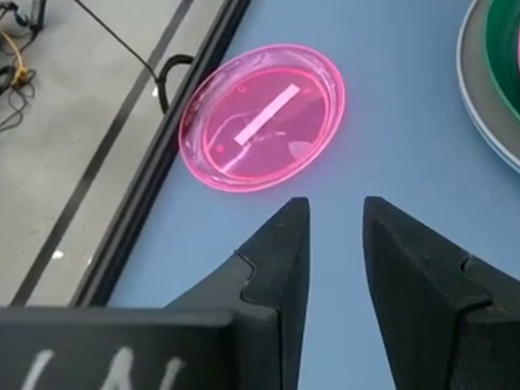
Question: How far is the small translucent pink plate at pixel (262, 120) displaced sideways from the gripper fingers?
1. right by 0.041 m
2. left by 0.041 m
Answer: 2

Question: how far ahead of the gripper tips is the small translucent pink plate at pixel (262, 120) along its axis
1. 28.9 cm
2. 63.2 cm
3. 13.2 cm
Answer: 1

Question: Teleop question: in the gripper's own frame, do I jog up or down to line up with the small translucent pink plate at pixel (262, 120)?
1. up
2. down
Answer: 2

